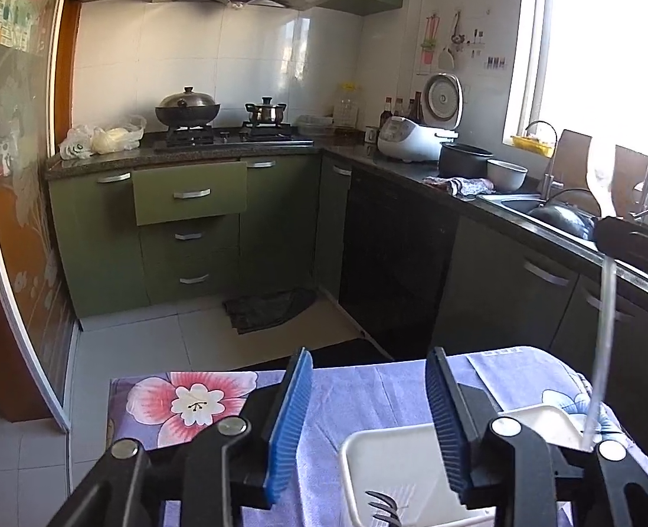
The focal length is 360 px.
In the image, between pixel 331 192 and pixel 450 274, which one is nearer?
pixel 450 274

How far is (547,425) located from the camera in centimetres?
18.2

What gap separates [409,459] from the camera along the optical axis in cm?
18.0

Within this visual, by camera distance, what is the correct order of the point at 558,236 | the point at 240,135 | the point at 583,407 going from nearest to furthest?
the point at 583,407 → the point at 558,236 → the point at 240,135

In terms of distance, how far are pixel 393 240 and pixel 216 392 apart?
992 millimetres

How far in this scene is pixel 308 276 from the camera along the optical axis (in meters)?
1.958

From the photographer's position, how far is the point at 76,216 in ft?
4.153

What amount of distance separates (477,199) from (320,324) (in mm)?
1026

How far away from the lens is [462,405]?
0.082 metres

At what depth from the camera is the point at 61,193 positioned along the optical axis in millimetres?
1197

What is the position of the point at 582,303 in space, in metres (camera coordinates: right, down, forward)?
(0.570, 0.087, 0.654)

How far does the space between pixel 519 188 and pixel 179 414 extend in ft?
4.192

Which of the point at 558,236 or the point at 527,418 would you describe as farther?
the point at 558,236

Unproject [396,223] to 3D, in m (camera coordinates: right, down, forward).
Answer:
(0.253, -0.140, 1.257)

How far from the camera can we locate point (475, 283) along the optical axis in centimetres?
96.6

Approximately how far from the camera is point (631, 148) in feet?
3.094

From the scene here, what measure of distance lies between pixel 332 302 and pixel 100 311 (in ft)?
3.968

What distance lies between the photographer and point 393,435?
17.7 cm

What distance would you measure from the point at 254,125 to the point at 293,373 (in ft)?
6.031

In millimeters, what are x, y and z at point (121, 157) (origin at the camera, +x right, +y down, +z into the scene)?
(-869, -444, 1322)

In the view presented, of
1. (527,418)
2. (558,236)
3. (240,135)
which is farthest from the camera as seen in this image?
(240,135)

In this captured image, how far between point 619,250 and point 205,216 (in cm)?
148.6

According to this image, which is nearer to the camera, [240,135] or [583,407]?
[583,407]
